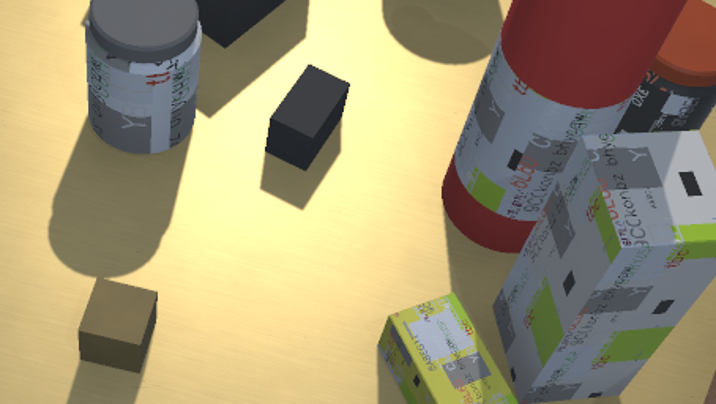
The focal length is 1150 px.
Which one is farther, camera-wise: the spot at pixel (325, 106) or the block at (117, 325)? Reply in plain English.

Of the spot at pixel (325, 106) and the block at (117, 325), the one farther from the camera is the spot at pixel (325, 106).

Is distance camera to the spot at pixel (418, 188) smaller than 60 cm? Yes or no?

no

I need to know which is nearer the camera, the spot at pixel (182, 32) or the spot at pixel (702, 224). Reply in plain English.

When the spot at pixel (182, 32) and the spot at pixel (702, 224) are compared by distance to the camera, the closer is the spot at pixel (702, 224).

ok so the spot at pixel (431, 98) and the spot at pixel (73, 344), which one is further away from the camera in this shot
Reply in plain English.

Ranking the spot at pixel (431, 98) and the spot at pixel (73, 344) by depth, the farther comes out as the spot at pixel (431, 98).

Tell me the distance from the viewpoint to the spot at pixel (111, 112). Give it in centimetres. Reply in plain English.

Relative to the camera, the spot at pixel (111, 112) sits at a depth of 74.4 cm.

